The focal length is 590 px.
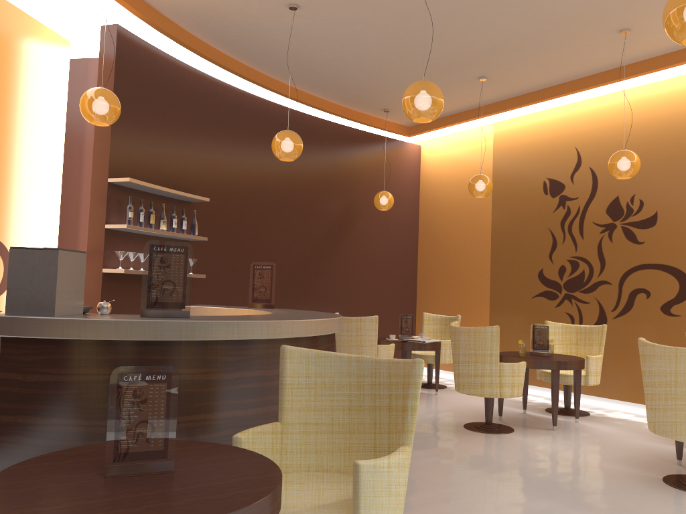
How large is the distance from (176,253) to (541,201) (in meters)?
6.13

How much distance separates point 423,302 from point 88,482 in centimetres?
828

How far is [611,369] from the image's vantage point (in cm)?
719

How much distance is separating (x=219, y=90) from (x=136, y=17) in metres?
1.56

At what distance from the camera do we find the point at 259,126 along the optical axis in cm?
782

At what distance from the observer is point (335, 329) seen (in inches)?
154

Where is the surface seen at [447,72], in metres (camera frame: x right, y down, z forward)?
(1.27, -2.26, 7.27)

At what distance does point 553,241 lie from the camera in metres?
7.94

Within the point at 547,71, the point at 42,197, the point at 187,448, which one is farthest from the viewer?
the point at 547,71

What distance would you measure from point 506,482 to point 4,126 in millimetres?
5177

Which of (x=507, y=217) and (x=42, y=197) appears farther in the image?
(x=507, y=217)

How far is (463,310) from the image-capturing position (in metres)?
9.10

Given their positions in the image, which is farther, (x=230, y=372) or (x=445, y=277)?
(x=445, y=277)

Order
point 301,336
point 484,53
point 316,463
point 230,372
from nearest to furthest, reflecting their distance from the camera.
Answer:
point 316,463, point 230,372, point 301,336, point 484,53

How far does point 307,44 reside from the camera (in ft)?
21.6

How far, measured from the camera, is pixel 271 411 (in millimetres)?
3349

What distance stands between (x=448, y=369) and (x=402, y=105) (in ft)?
19.5

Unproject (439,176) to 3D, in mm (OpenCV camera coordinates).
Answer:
(1577, -1315, 9676)

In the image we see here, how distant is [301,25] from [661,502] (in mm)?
5208

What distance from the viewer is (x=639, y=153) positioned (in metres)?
7.09

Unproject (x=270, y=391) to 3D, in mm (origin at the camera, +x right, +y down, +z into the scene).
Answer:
(-409, 760, 3343)

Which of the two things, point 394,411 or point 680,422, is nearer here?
point 394,411

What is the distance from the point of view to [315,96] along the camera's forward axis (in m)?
8.33
